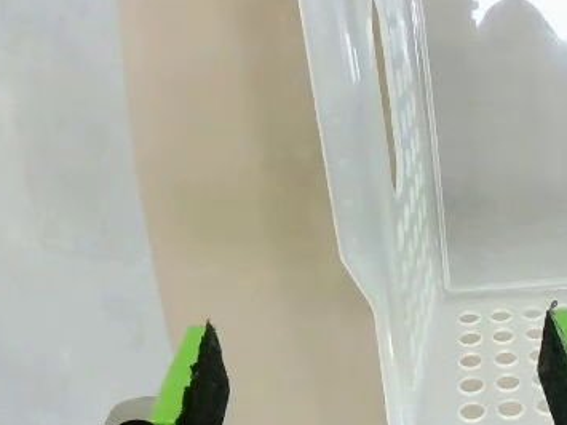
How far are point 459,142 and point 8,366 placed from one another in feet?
3.779

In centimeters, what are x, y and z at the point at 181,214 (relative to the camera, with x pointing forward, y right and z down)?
(24.2, -4.3, 0.1)

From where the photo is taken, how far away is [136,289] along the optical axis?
898 millimetres

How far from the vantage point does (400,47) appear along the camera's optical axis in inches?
7.32

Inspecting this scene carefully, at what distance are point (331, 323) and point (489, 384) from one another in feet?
0.266

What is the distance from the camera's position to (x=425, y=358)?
193 millimetres

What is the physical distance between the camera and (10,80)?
2.665 feet

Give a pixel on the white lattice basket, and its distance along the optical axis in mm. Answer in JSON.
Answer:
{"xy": [382, 166], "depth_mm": 141}

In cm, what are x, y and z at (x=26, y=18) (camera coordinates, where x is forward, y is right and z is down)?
(76.3, -38.7, -27.2)

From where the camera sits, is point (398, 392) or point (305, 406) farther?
point (305, 406)

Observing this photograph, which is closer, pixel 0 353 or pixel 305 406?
pixel 305 406

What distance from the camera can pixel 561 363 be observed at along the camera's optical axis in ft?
0.362

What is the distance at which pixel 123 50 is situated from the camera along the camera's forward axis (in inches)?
8.62

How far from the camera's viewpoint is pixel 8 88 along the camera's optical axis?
32.18 inches

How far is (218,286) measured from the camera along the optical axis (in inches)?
9.90

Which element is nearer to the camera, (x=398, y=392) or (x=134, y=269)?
(x=398, y=392)

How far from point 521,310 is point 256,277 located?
0.109 m

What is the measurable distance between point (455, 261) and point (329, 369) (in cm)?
7.9
